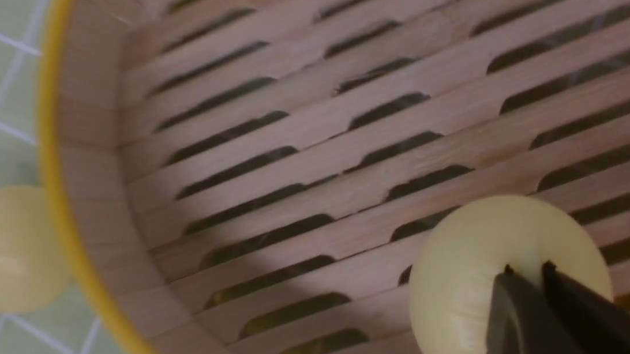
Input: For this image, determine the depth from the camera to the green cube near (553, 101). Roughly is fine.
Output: I can't find the green cube in this picture.
